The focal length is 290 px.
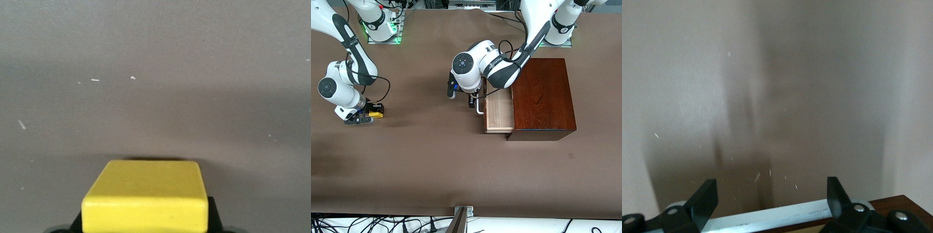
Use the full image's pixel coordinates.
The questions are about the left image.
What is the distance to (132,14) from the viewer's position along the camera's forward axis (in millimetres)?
156

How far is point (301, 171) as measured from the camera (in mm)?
165

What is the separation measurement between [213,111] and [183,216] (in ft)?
0.21

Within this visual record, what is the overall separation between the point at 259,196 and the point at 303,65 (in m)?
0.08

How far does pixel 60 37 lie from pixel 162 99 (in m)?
0.07

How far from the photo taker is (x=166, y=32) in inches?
6.15

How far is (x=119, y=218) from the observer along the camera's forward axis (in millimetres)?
119

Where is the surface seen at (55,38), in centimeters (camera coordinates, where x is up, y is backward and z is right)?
(4.3, -16.5, -5.6)

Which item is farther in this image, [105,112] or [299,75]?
[105,112]

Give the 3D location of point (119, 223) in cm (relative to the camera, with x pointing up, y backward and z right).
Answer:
(-4.3, -11.9, -1.4)

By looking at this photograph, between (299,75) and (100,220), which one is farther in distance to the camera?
(299,75)

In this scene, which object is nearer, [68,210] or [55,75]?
[55,75]

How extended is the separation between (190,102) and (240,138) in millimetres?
35

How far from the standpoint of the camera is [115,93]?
0.17m

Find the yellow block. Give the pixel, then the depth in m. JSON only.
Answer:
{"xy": [144, 220], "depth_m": 0.119}

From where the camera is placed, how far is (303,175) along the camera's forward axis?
166 mm

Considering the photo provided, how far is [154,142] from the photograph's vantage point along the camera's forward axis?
173 mm

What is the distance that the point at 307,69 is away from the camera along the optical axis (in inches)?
5.94
